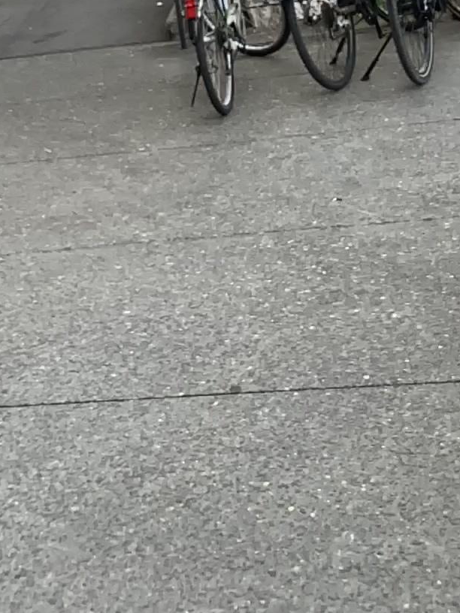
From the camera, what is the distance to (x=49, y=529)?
2526 mm

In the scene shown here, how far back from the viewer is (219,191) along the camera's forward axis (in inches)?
175

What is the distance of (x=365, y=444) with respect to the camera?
2712mm

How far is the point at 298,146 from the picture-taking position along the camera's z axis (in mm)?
4852

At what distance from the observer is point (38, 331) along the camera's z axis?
3.46 m

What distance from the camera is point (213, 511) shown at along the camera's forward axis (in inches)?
99.7

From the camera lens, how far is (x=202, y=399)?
298cm

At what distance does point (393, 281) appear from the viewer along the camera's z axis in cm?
351

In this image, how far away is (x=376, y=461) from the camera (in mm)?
2642
